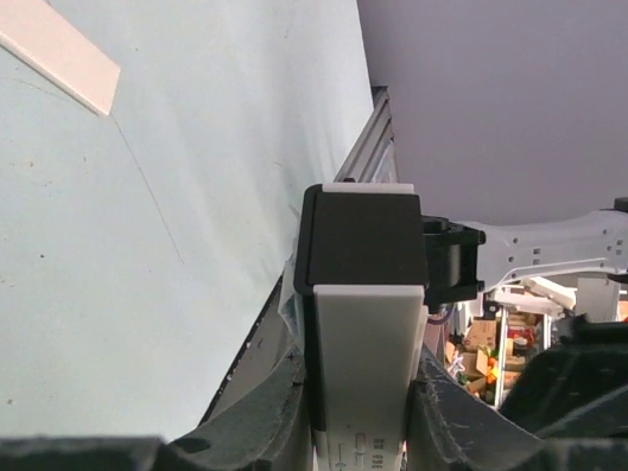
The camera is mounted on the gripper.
Determine the axial distance between the fingertips and the white strip at <19, 20>. Report lengths in cm. Reply in plain English. Answer: About 13.0 centimeters along the axis.
How far must I translate sideways so my jaws align with the white strip at <19, 20>? Report lengths in cm. Reply in plain English. Answer: It's 14.0 centimeters to the left.
